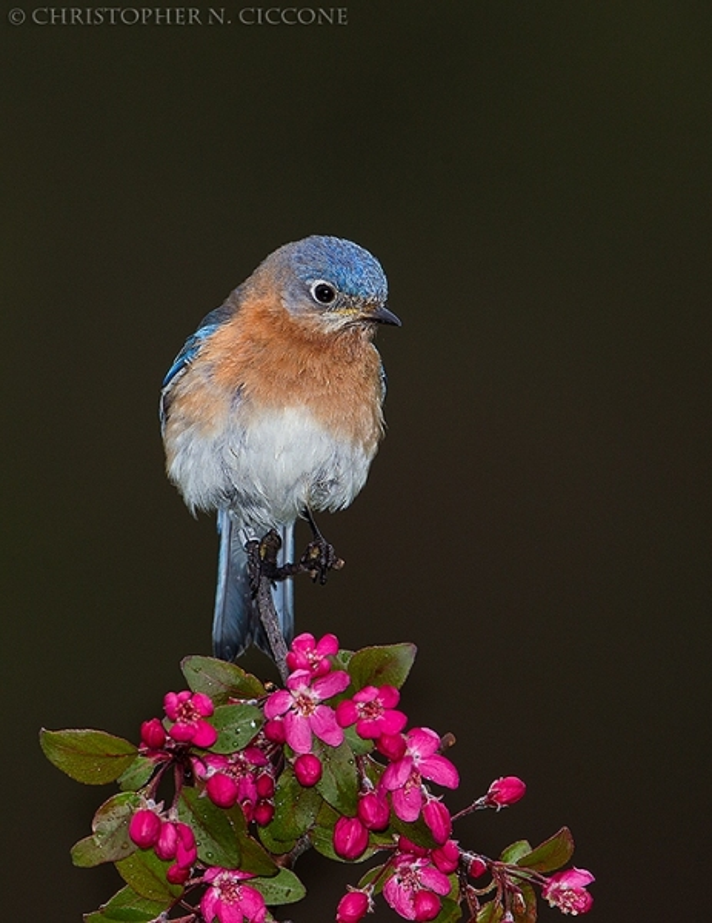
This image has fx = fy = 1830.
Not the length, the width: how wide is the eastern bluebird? About 7.5 centimetres.
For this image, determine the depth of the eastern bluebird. About 61.0 centimetres.
